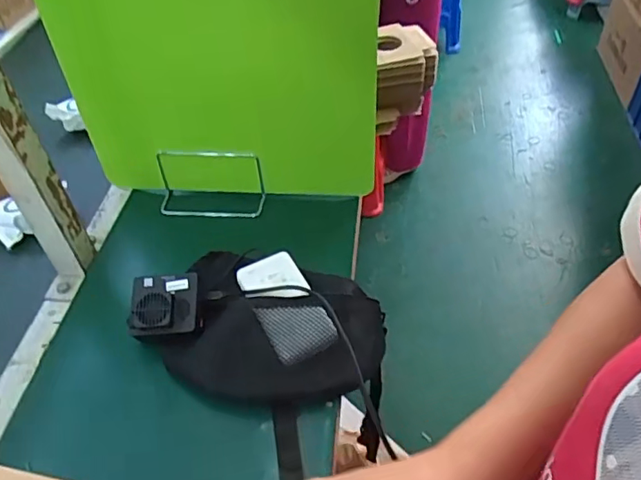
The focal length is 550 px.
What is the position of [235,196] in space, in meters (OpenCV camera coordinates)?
(-0.124, -0.064, 0.813)

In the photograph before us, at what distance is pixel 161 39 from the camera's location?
0.536 metres

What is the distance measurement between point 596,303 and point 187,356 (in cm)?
43.8

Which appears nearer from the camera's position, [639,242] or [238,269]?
[639,242]

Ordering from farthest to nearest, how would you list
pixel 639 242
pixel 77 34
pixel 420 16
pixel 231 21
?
pixel 420 16, pixel 77 34, pixel 231 21, pixel 639 242

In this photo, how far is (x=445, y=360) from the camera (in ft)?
4.815

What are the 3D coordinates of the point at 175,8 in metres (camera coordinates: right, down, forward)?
(-0.124, -0.199, 0.481)

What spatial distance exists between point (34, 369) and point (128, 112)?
0.326 metres

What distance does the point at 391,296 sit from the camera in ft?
5.096

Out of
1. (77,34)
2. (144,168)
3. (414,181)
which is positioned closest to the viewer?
(77,34)

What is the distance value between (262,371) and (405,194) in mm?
1409

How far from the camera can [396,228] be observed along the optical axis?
71.22 inches

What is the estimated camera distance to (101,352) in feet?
2.147

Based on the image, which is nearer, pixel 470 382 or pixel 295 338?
pixel 295 338

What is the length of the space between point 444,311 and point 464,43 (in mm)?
1460

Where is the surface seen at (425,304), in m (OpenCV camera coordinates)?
(0.295, 0.183, 1.530)

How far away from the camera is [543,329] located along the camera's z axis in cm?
152.6

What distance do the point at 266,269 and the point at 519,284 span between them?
1.137 m

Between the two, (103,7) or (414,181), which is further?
(414,181)

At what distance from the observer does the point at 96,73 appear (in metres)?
0.643

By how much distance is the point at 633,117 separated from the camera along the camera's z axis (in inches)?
80.58

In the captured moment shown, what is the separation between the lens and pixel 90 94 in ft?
2.261

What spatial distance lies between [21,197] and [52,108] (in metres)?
0.404
